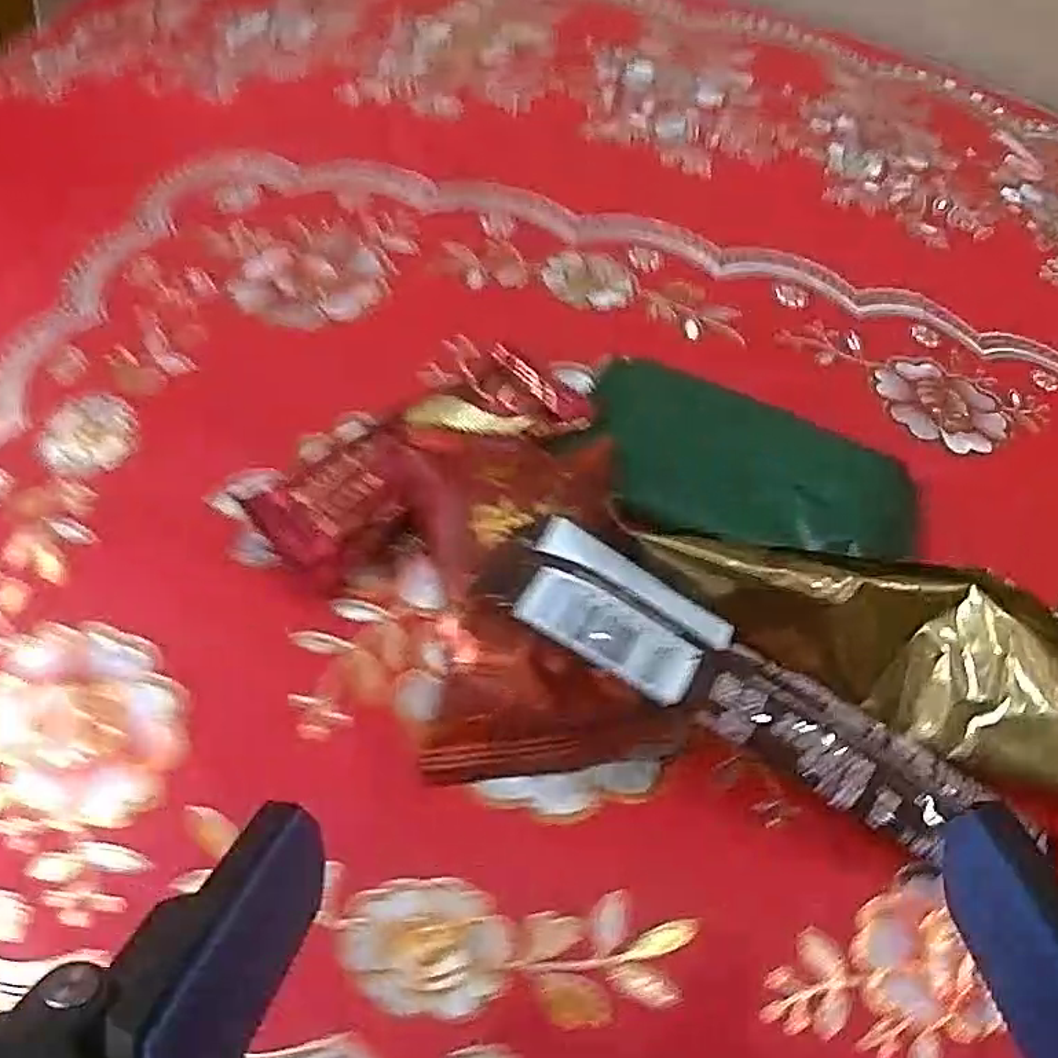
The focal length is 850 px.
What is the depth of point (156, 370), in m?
0.203
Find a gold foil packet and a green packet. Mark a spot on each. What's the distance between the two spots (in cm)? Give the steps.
Gold foil packet: at (949, 655), depth ≈ 17.6 cm
Green packet: at (711, 457), depth ≈ 20.9 cm
Offset in the image plane ≈ 6.9 cm
Depth offset = 20.9 - 17.6 = 3.3 cm
Straight-line distance = √(offset in the image plane² + depth offset²) = √(6.9² + 3.3²) = 7.6 cm
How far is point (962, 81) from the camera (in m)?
0.443
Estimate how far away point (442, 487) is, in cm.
17.6
